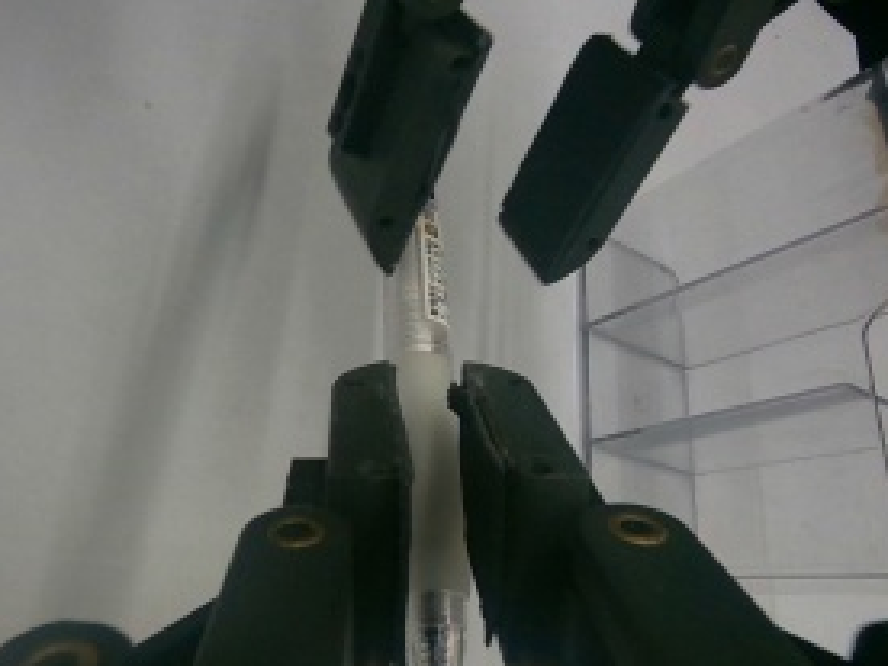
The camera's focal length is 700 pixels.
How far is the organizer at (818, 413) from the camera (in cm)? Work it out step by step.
Actual size ~ 12.1 cm
Edge pixels: (815, 101), (815, 577)
Size in pixels = 577 - 101 = 476 px
Distance from the camera = focal length * actual size / size in pixels = 700 * 12.1 / 476 = 17.8 cm
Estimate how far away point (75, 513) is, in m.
0.144
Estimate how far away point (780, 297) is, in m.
0.178
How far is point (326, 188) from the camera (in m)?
0.200
